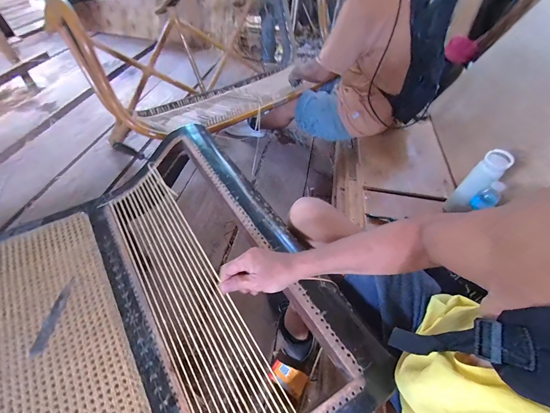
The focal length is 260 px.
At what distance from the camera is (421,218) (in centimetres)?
81.3

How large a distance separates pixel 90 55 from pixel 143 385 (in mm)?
869

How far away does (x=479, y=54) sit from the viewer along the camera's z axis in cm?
113.1

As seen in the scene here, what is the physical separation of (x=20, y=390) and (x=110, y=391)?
0.154 meters

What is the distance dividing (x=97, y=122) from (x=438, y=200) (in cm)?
176.8

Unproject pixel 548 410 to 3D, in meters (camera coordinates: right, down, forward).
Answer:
(0.159, 0.119, 0.147)

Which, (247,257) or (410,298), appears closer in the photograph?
(247,257)

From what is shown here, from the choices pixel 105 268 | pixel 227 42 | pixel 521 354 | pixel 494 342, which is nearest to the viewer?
pixel 521 354

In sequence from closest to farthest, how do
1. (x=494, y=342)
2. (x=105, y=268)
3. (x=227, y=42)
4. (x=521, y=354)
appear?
1. (x=521, y=354)
2. (x=494, y=342)
3. (x=105, y=268)
4. (x=227, y=42)

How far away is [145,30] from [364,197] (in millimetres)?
2363

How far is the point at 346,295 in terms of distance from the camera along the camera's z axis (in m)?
0.509

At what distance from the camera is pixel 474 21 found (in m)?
1.457

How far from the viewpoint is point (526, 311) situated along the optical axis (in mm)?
169

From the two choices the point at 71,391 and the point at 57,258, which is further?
the point at 57,258

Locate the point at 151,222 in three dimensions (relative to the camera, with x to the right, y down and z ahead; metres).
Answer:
(-0.325, 0.044, 0.678)

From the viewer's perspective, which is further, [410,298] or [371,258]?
[410,298]

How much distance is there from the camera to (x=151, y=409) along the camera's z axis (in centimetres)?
45.8

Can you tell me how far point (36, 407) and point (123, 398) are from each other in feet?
0.468

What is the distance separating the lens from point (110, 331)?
52.7 centimetres

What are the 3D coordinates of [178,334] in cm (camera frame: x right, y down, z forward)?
(-19.9, 26.4, 52.9)

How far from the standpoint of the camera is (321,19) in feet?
4.554

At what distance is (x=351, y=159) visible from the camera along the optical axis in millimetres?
1113

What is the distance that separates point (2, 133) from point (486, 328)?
1982 mm
